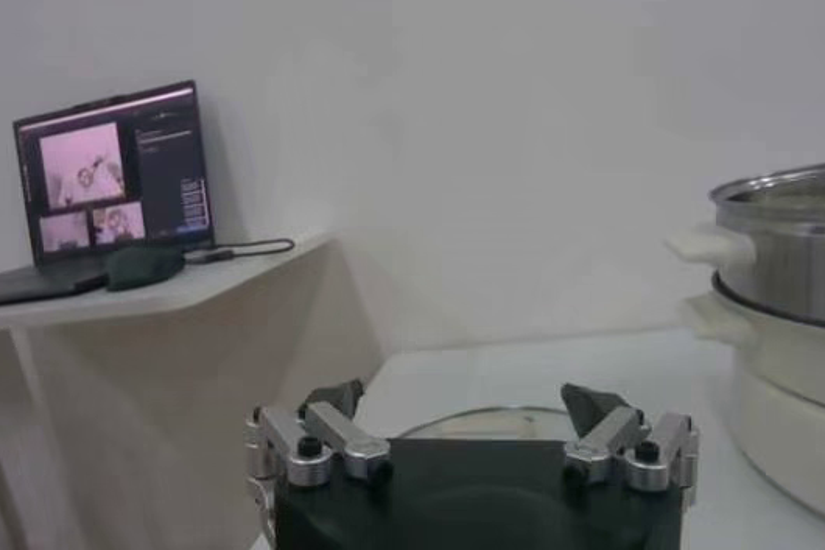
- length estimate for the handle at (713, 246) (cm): 6.3
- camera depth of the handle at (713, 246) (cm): 36.7
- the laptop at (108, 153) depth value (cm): 81.7
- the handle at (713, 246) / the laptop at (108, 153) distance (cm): 87.9
